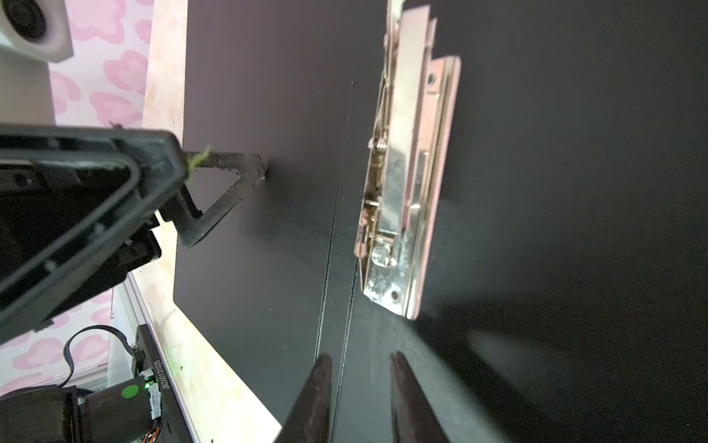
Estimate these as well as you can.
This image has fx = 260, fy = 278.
[request] Depth-wise, the spot at (655, 245) or the spot at (354, 13): which comes first?
[reply] The spot at (655, 245).
[request] Compute the depth of the spot at (668, 101) in camera coordinates. Answer in centimeters.
[reply] 6.4 centimeters.
[request] Estimate depth: the spot at (423, 13). Answer in centimeters.
[reply] 7.9 centimeters.
[request] What's the as-the-crow-flies distance from the spot at (462, 114) to the spot at (401, 231) (centimeters)?
[reply] 4.8 centimeters.
[request] how far is it the spot at (668, 101) to the spot at (335, 229)
Answer in centimeters.
[reply] 12.2 centimeters.
[request] Pick the farther one: the spot at (462, 114) or the spot at (335, 229).
[reply] The spot at (335, 229).
